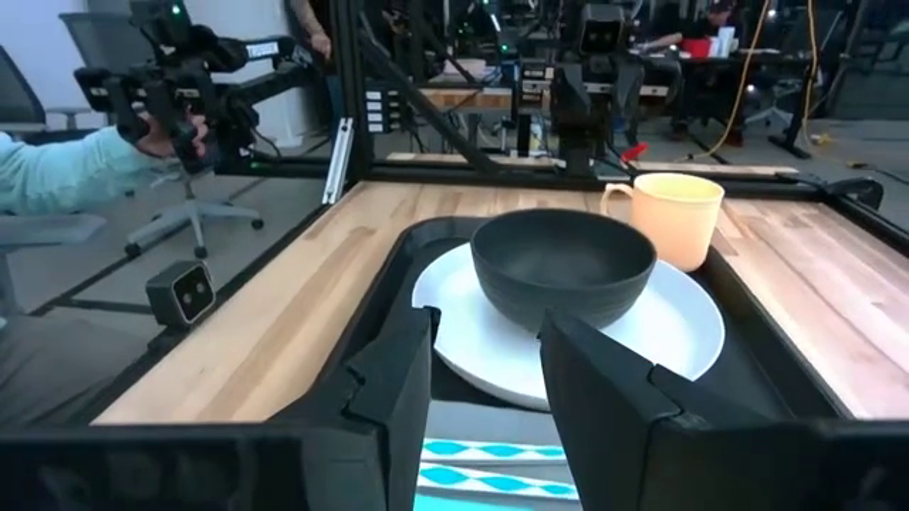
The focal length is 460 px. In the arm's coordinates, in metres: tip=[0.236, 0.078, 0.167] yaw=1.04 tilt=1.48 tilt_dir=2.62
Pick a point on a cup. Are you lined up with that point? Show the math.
Cup: at (686, 206)
Spot straight below the gripper: below the picture
Error right in the picture ≈ 0.209 m
Error up in the picture ≈ 0.330 m
Picture right, in the arm's axes = (cos(yaw), sin(yaw)) = (cos(1.04), sin(1.04)) = (0.506, 0.862)
Picture up, in the arm's axes = (-sin(yaw), cos(yaw)) = (-0.862, 0.506)
Move = error right * picture right + error up * picture up = 0.209 * (0.506, 0.862) + 0.330 * (-0.862, 0.506) = (-0.179, 0.347) m
New position = tip + move = (0.236, 0.078) + (-0.179, 0.347) = (0.057, 0.425) m
Distance to move = sqrt((-0.179)^2 + 0.347^2) = 0.390 m
Lined up (within 0.02 m)? 0.390 >= 0.02, so no
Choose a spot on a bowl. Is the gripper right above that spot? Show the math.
Bowl: at (565, 260)
Spot straight below the gripper: below the picture
Error right in the picture ≈ 0.087 m
Error up in the picture ≈ 0.297 m
Picture right, in the arm's axes = (cos(yaw), sin(yaw)) = (cos(1.04), sin(1.04)) = (0.506, 0.862)
Picture up, in the arm's axes = (-sin(yaw), cos(yaw)) = (-0.862, 0.506)
Move = error right * picture right + error up * picture up = 0.087 * (0.506, 0.862) + 0.297 * (-0.862, 0.506) = (-0.212, 0.225) m
New position = tip + move = (0.236, 0.078) + (-0.212, 0.225) = (0.024, 0.303) m
Distance to move = sqrt((-0.212)^2 + 0.225^2) = 0.309 m
Lined up (within 0.02 m)? 0.309 >= 0.02, so no
